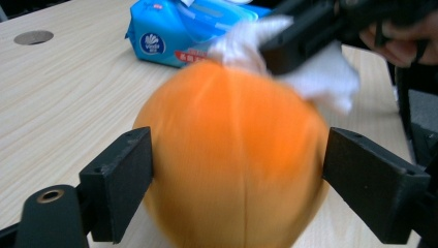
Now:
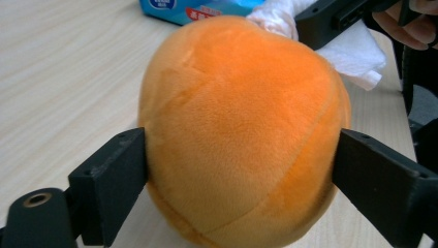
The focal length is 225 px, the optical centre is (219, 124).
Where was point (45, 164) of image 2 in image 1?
hidden
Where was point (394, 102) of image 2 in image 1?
[390, 125]
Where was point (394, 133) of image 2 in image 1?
hidden
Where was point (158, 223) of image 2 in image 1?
out of view
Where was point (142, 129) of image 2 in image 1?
on the gripper
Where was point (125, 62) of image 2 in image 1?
[118, 108]
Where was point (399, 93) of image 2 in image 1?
[395, 114]
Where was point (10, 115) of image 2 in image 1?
[9, 171]
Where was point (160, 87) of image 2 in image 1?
hidden
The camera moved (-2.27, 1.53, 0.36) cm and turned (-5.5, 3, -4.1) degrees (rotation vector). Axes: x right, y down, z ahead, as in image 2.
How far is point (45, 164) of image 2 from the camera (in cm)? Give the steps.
Match in image 1: hidden, so can't triangulate
Depth ≈ 15.4 cm
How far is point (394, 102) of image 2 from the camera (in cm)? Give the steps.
Match in image 1: (390, 125)
Lens distortion: small
With the camera's turn undone = (390, 125) rotated by (5.5, -3, 4.1) degrees = (373, 115)
Parallax in x = 373 − 394 = -21 px
Pixels from centre = 373 − 219 = 154 px
Depth = (focal length × move right − pixels from centre × move ahead) ÷ parallax = (225 × (-2.27) − 154 × 0.36) ÷ (-21) = (-510.75 − 55.44) ÷ (-21) = -566.19 ÷ (-21) = 27.0 cm
